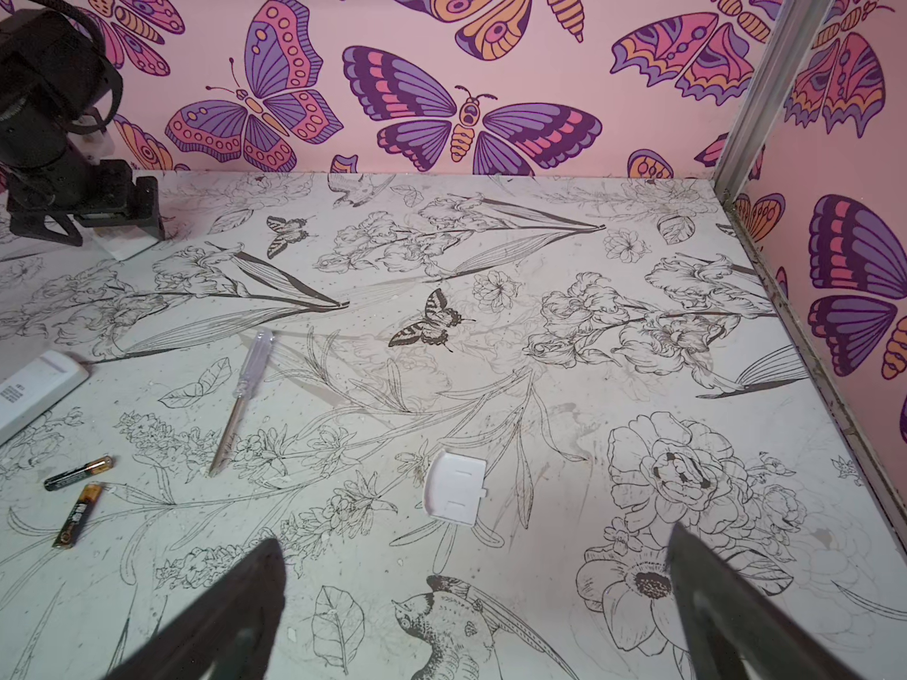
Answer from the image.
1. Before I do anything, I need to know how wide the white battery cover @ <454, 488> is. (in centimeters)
Close to 4.8 cm.
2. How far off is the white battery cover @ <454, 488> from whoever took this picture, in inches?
About 12.0 in.
